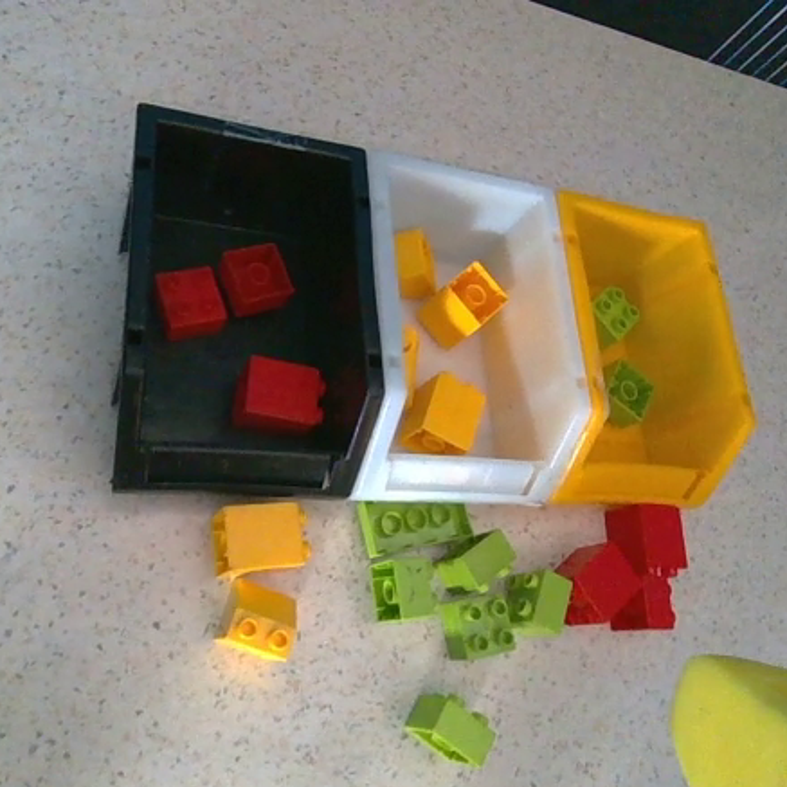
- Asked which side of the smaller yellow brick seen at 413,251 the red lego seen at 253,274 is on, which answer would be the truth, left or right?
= left
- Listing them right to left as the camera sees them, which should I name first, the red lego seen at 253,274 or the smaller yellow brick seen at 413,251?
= the smaller yellow brick
